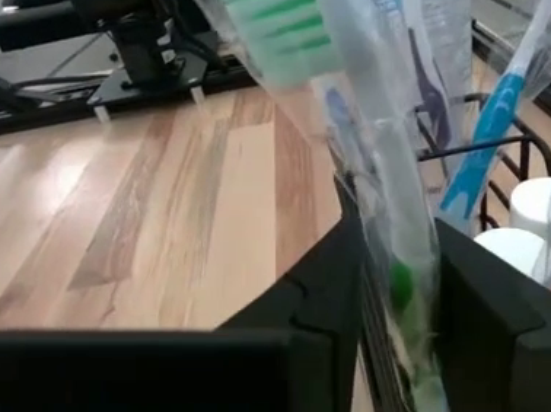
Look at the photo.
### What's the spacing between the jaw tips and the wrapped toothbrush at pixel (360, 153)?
Approx. 33 mm.

